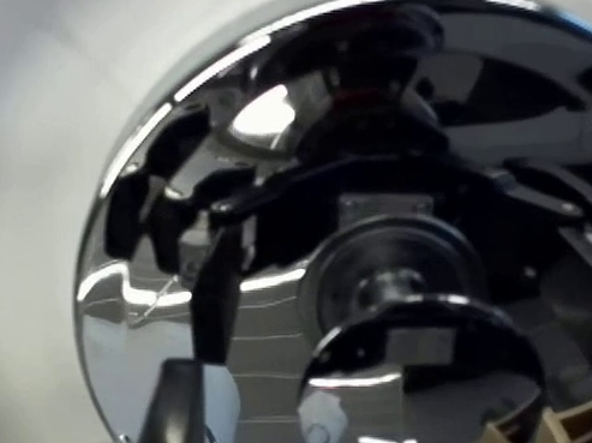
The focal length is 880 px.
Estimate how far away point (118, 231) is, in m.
0.173
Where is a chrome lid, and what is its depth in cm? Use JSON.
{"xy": [410, 223], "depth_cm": 17.1}
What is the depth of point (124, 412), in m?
0.196
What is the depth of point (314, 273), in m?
0.176
